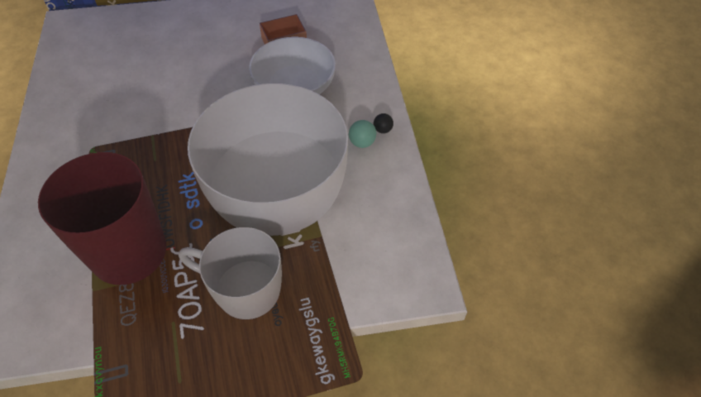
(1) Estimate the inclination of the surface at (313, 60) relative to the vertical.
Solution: 48°
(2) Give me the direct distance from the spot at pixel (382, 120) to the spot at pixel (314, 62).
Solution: 18.8 centimeters
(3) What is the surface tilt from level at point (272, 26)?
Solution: 90°
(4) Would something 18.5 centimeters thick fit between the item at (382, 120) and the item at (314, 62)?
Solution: no
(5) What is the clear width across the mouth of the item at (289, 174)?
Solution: 21.1 centimeters
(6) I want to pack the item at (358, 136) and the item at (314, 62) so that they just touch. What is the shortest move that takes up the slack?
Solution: 8.3 centimeters
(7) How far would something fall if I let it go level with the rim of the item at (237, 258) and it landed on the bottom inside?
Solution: 7.1 centimeters
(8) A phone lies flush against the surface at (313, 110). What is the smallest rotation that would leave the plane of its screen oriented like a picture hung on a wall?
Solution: 4°
